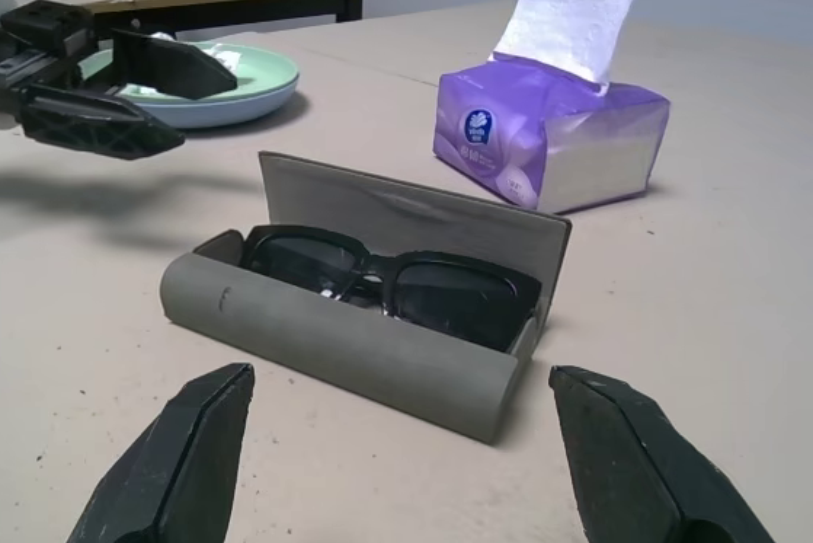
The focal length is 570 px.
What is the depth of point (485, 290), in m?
0.240
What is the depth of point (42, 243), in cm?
30.4
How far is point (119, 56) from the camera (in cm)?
32.2
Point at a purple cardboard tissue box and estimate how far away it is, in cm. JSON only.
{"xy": [559, 141], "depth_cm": 32.7}
